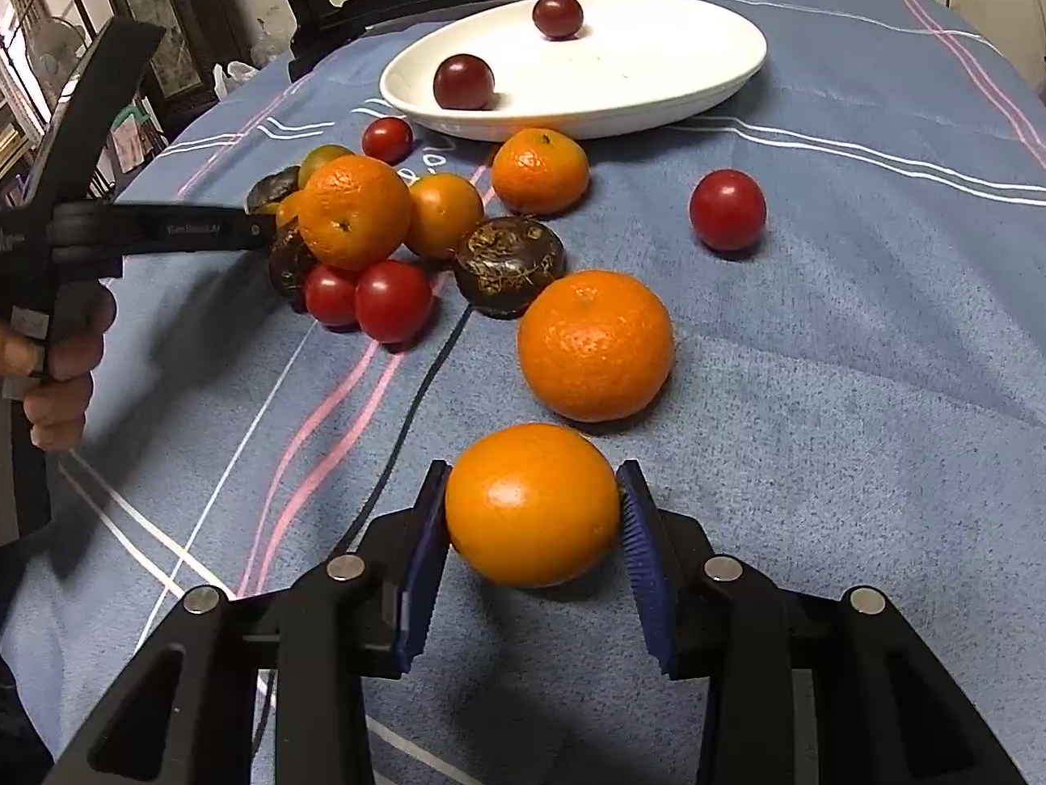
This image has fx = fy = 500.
**Question:** For a viewer looking at a mirror reflection of this photo, which item sits on the left-hand side, the red tomato at [728, 208] or the orange at [531, 500]?
**Answer:** The red tomato

**Question:** If the two were slid sideways, each keeping its distance from the camera, until they overlapped in the picture, which of the red tomato at [728, 208] or the orange at [531, 500] would be on top?
**Answer:** The orange

**Question:** If a caption for this image read 'the red tomato at [728, 208] is on the right, the orange at [531, 500] is on the left', would the caption contain an error?
**Answer:** No

**Question:** If the red tomato at [728, 208] and the orange at [531, 500] swapped places, would the red tomato at [728, 208] end up farther from the camera than it is now?
**Answer:** No

